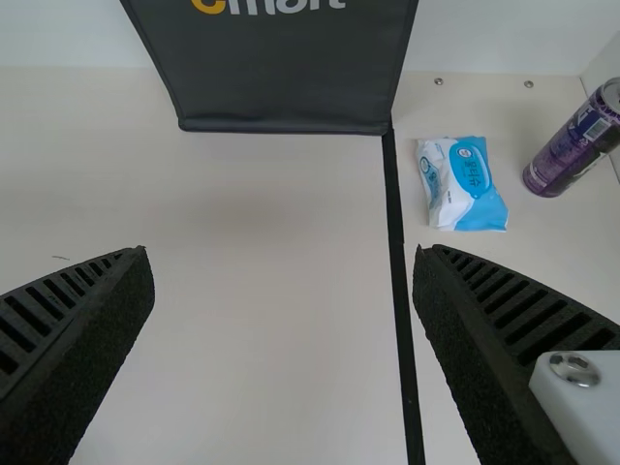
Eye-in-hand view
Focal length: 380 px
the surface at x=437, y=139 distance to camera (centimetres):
48.4
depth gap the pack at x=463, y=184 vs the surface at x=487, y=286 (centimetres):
35.1
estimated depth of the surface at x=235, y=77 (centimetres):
46.4
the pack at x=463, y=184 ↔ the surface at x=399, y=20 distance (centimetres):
19.2
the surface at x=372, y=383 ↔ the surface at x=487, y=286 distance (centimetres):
34.9
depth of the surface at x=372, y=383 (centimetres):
40.5
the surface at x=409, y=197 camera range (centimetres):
50.2
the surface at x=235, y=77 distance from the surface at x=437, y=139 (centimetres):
26.4
